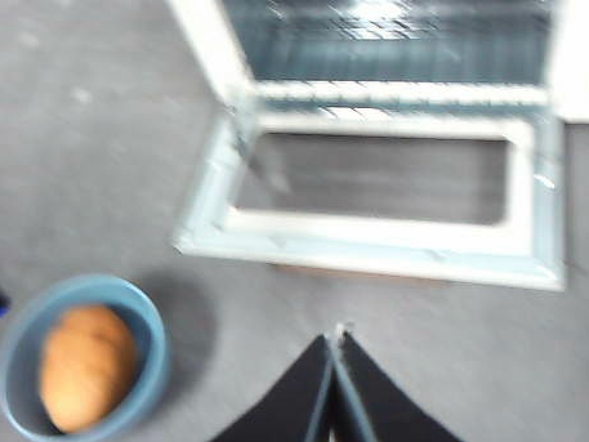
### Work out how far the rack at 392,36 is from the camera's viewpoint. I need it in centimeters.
49

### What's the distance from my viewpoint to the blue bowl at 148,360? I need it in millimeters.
456

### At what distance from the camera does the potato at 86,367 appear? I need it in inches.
16

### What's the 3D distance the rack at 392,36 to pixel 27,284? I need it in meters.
0.38

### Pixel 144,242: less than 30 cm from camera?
no

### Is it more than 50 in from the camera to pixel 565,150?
no

